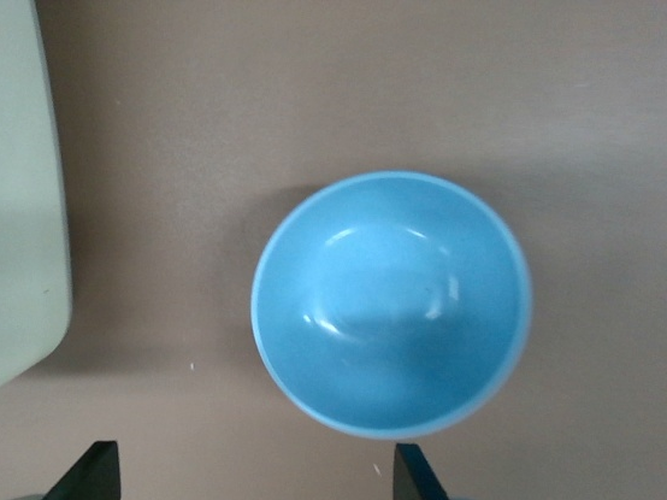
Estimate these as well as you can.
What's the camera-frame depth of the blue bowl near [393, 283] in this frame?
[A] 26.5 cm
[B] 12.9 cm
A
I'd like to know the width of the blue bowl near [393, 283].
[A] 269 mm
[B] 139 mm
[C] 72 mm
B
